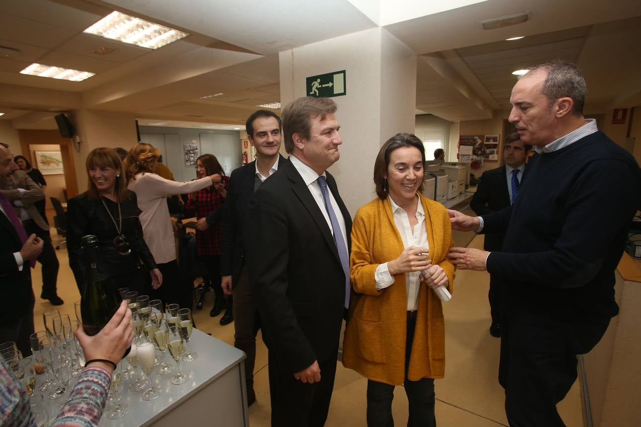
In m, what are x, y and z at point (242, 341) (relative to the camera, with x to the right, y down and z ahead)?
(-0.53, 0.87, 2.17)

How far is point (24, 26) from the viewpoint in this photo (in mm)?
3077

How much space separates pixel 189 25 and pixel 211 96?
451cm

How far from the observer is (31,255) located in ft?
5.89

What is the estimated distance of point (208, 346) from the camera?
1.44 meters

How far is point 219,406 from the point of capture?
1.31 metres

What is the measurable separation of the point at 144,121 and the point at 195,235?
913 centimetres

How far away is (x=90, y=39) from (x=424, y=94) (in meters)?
4.76

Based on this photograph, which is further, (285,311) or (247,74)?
(247,74)

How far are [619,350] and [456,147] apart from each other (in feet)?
32.6

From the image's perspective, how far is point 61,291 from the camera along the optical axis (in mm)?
4330

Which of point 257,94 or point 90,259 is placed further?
point 257,94

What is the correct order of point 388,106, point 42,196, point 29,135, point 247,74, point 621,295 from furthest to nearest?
point 29,135 > point 247,74 > point 42,196 > point 388,106 > point 621,295

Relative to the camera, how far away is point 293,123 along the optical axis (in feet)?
4.56

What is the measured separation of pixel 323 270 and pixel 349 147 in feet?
4.86

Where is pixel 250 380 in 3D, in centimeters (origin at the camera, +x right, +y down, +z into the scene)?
(-48, 114, 219)

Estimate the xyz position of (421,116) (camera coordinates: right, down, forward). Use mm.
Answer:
(3564, -3409, 11448)

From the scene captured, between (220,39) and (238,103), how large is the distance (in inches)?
200

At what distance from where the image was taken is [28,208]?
306 cm

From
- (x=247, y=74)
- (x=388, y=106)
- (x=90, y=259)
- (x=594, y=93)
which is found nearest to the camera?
(x=90, y=259)

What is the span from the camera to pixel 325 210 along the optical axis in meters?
1.45

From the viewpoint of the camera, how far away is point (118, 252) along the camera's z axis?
6.74 feet

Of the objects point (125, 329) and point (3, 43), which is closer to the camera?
point (125, 329)
